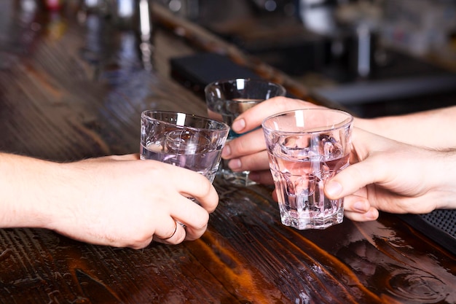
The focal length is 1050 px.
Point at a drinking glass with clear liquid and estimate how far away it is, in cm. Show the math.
Position in the image: (307, 164)
Edges: (306, 228), (309, 108)
Size in pixels = sqrt((309 - 306)^2 + (228 - 108)^2) = 120 px
Physical size ≈ 9.3 cm
Depth = focal length * physical size / size in pixels = 1050 * 9.3 / 120 = 81.4 cm
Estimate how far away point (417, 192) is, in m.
0.850
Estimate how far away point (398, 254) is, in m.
0.799
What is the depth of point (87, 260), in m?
0.793
